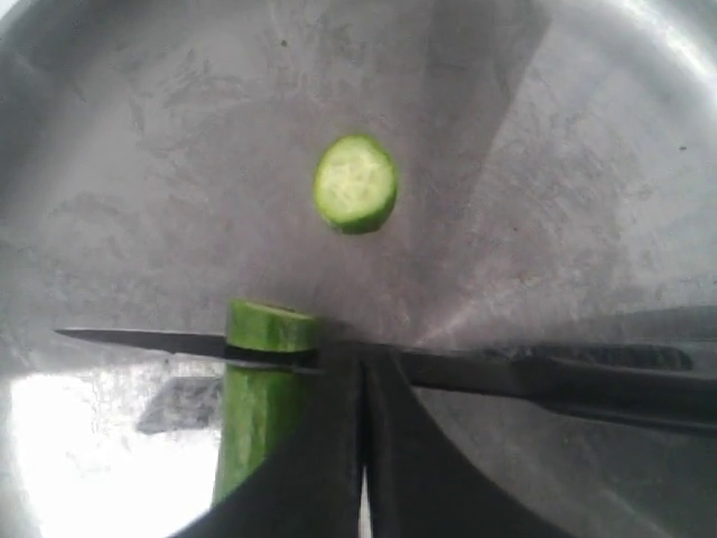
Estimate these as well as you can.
Point to a steel plate, then give the depth in inches.
=> (560, 136), 6.0 inches
depth from camera for the black knife @ (492, 374)
[inches]
=> 5.7 inches.
Point to a loose round slice.
=> (355, 183)
